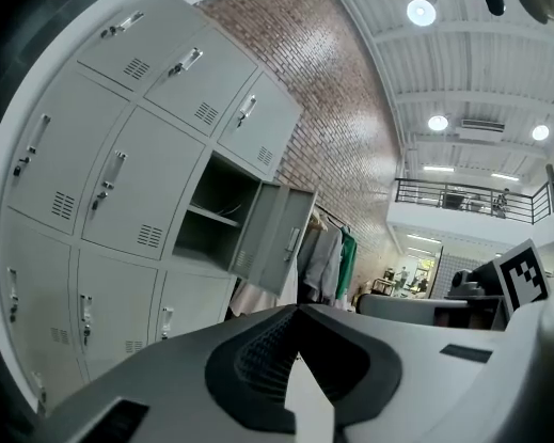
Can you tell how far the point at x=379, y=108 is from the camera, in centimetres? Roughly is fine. approximately 267 centimetres
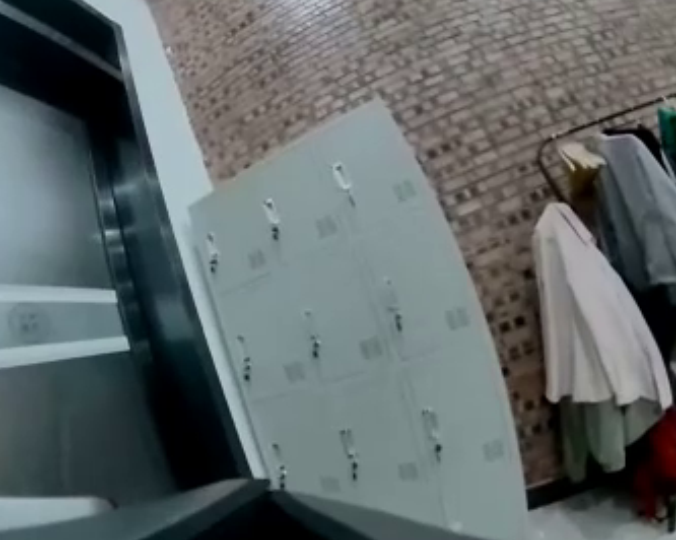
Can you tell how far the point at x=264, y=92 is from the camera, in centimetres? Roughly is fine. approximately 172 centimetres
